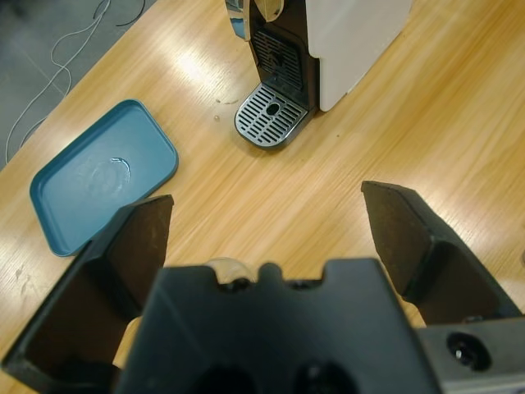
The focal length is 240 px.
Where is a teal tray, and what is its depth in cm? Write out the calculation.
Location: (103, 176)
Edges: (40, 224), (160, 128)
Size in pixels = √((160 − 40)² + (224 − 128)²) = 154 px
Physical size ≈ 24.3 cm
Depth = focal length × physical size / size in pixels = 240 × 24.3 / 154 = 37.9 cm
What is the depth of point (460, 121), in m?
0.295
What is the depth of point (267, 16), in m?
0.210
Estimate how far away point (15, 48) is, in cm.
182.7
